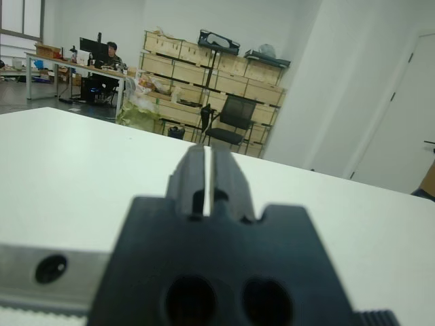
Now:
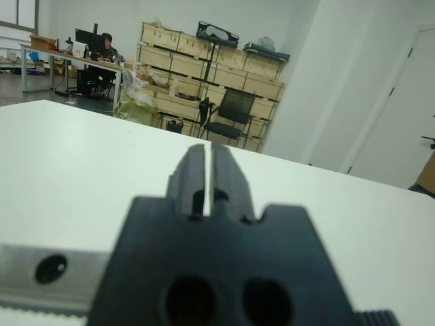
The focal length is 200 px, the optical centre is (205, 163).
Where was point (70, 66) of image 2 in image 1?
[74, 74]
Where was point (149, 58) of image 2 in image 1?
[152, 65]
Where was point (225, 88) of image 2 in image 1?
[227, 95]
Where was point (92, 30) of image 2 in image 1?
[96, 39]
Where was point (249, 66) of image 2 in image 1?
[250, 72]
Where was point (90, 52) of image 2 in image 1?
[93, 60]
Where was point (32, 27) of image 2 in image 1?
[38, 36]
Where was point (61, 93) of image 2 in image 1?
[65, 100]
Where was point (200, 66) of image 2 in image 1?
[201, 73]
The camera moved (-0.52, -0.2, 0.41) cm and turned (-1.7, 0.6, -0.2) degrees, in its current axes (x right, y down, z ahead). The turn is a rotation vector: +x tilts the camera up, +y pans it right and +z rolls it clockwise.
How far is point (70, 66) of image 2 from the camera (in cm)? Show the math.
Same point in image 1: (74, 74)
Lens distortion: small
Corrected for the turn = (74, 74) rotated by (1.7, -0.6, 0.2) degrees = (69, 66)
Disparity in x = 69 − 70 = -1 px, too small to triangulate
Depth ≈ 330.4 cm
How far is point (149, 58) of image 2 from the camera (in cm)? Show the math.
Same point in image 1: (152, 65)
Lens distortion: small
Corrected for the turn = (152, 65) rotated by (1.7, -0.6, 0.2) degrees = (149, 57)
Disparity in y = 57 − 58 = -1 px, too small to triangulate
Depth ≈ 258.4 cm
